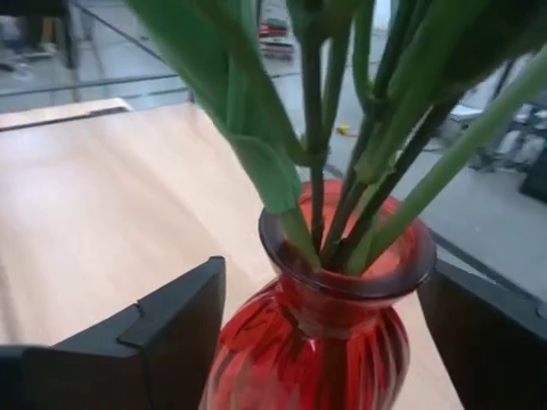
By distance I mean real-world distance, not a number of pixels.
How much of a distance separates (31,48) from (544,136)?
4093 mm

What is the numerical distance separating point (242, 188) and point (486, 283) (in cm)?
21.2

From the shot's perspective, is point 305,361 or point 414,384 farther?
point 414,384

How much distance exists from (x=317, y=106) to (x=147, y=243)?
0.609ft

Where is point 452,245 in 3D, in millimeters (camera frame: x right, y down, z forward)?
(883, 199, 1778)

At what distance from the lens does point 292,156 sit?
0.072m

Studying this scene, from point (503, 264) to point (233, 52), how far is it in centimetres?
198.6

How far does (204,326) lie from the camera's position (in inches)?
3.40

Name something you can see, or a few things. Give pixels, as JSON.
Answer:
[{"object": "red glass vase", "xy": [315, 325]}]

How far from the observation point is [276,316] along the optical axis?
0.099 m

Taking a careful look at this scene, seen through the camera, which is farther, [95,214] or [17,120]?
[17,120]

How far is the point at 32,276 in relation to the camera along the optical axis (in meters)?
0.198

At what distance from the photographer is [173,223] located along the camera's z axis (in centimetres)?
24.1

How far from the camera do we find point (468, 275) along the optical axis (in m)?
0.088

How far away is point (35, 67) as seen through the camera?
3034 millimetres

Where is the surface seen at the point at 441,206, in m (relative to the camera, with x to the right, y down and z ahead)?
(0.946, 0.010, 2.040)

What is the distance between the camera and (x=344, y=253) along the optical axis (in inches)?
3.36

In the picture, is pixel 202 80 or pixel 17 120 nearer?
pixel 202 80
